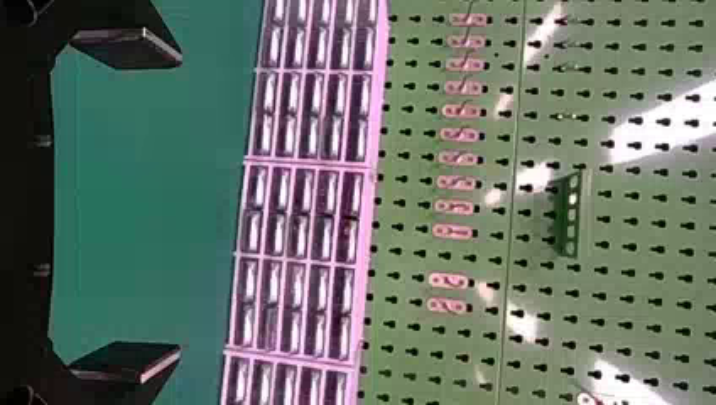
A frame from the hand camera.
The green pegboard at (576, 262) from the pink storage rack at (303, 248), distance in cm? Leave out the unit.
52.6

